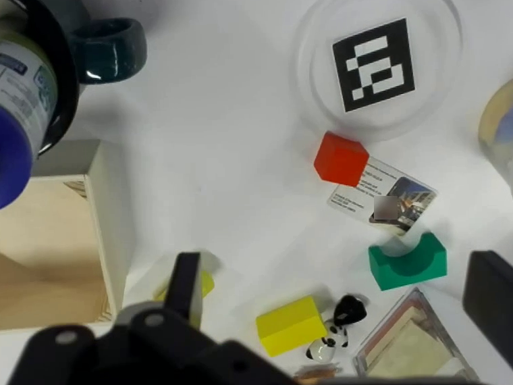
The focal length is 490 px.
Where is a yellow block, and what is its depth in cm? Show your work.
Location: (289, 326)
Edge pixels: (260, 339), (318, 314)
Size in pixels = √((318 − 260)² + (339 − 314)²) = 63 px
Physical size ≈ 6.0 cm
Distance = focal length × physical size ÷ size in pixels = 490 × 6.0 ÷ 63 = 46.7 cm
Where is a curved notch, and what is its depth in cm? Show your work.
Location: (387, 275)
Edge pixels: (371, 270), (446, 251)
Size in pixels = √((446 − 371)² + (270 − 251)²) = 77 px
Physical size ≈ 6.6 cm
Distance = focal length × physical size ÷ size in pixels = 490 × 6.6 ÷ 77 = 42.0 cm
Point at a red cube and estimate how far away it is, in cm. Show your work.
Location: (341, 161)
Edge pixels: (316, 152), (364, 169)
Size in pixels = √((364 − 316)² + (169 − 152)²) = 51 px
Physical size ≈ 3.9 cm
Distance = focal length × physical size ÷ size in pixels = 490 × 3.9 ÷ 51 = 37.5 cm
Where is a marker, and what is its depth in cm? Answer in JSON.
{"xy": [375, 65], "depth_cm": 37.0}
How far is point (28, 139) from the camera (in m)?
0.201
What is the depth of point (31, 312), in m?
0.404
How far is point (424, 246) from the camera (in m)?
0.447
